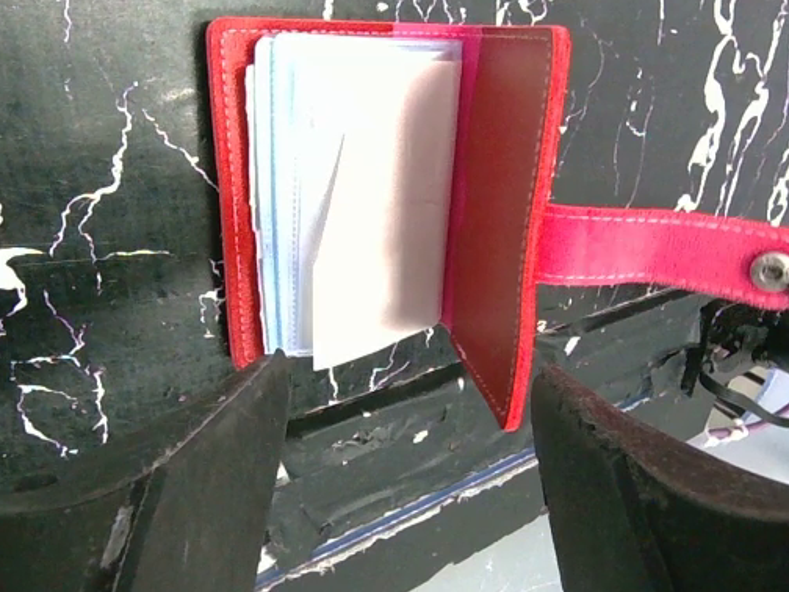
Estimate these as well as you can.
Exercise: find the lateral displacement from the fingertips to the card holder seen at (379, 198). 0.9 centimeters left
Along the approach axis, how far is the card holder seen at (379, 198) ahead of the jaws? 6.1 centimeters
